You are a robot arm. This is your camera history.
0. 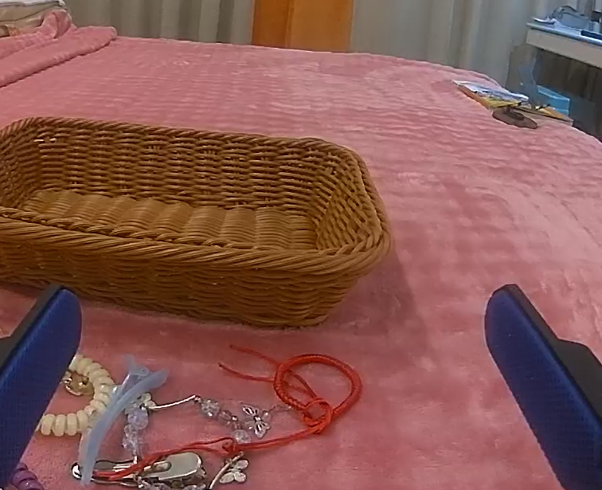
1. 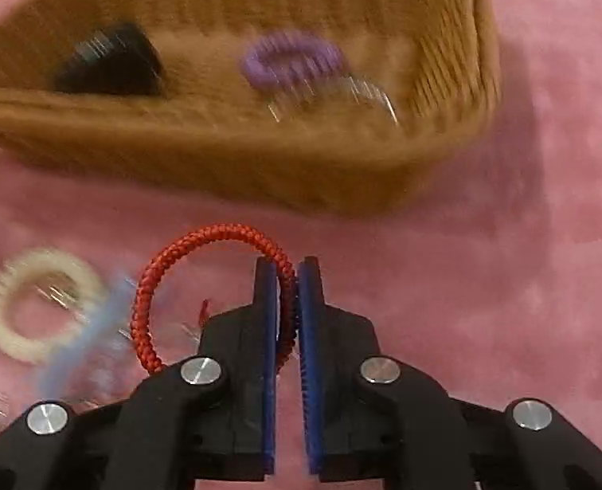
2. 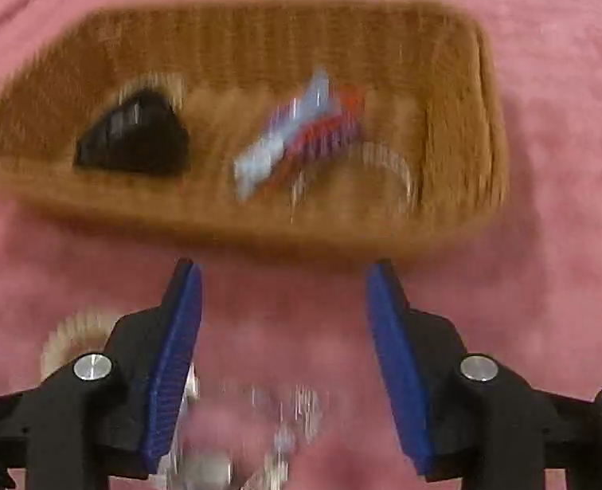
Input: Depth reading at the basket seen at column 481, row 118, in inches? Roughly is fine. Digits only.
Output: 8
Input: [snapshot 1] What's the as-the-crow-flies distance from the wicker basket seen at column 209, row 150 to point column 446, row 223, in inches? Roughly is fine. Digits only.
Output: 4
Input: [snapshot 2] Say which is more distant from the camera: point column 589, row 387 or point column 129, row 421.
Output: point column 589, row 387
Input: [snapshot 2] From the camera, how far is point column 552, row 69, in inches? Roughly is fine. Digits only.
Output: 12
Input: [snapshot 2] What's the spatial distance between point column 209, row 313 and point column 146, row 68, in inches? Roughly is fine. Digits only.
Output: 8
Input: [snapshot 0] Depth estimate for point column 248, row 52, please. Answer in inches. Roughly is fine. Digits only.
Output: 49
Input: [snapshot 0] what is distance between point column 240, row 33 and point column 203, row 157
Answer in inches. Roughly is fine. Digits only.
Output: 67
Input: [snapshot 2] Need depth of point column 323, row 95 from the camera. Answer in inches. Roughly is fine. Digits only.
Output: 10
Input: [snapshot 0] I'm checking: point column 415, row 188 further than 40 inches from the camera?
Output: No.
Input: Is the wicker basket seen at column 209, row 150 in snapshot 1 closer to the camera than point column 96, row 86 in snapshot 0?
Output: Yes.
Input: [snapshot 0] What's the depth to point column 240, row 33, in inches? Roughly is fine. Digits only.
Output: 74
